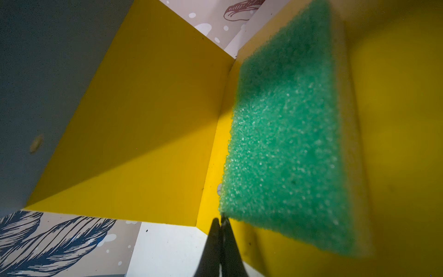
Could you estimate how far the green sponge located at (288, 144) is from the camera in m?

About 0.071 m.

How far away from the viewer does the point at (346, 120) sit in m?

About 0.062 m.

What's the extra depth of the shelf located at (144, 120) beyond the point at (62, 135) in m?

About 0.031 m.

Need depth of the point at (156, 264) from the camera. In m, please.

About 0.229 m.

